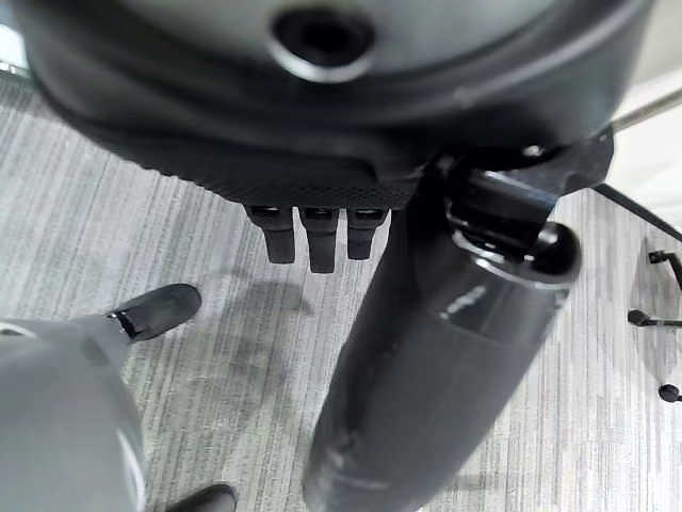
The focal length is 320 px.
Input: Estimate how far from the lens the spot at pixel 403,475 is. Report lengths in centimetres. Tell me briefly.
Output: 8.0 cm, roughly.
Input: Does the spot at pixel 637,453 lie beyond 61 cm of the camera?
Output: Yep
Input: What is the direct line distance between the spot at pixel 58,358 and the spot at pixel 185,349 in centimetres? Answer in a sentence.
Output: I'd say 41.7 cm.
Input: What depth would a depth sensor at the camera report for the spot at pixel 185,349 in centimetres? Tell me briefly.
Output: Looks like 56.7 cm.
Input: At what distance from the camera does the spot at pixel 174,421 appear in centimetres? Tell me briefly.
Output: Roughly 54.7 cm.
